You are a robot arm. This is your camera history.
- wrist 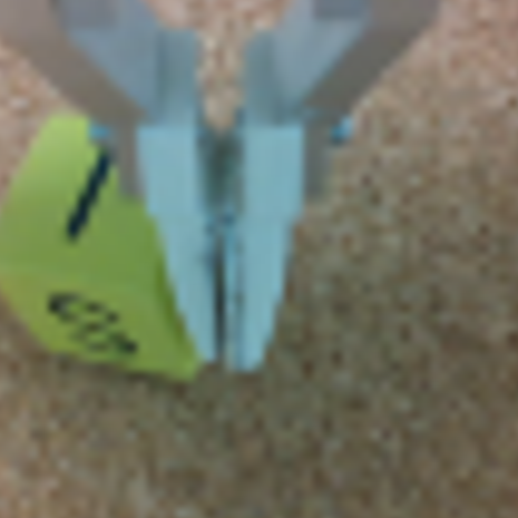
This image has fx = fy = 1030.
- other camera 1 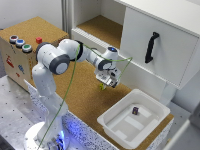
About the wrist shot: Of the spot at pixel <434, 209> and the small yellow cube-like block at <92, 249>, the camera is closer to the small yellow cube-like block at <92, 249>.
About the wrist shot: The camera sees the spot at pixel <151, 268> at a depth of 183 mm.
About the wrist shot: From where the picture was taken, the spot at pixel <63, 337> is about 218 mm away.
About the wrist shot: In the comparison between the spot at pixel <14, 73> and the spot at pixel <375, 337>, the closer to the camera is the spot at pixel <375, 337>.
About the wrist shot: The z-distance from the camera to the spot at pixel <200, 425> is 198 mm.
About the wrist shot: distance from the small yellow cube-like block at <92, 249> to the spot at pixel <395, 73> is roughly 90 mm
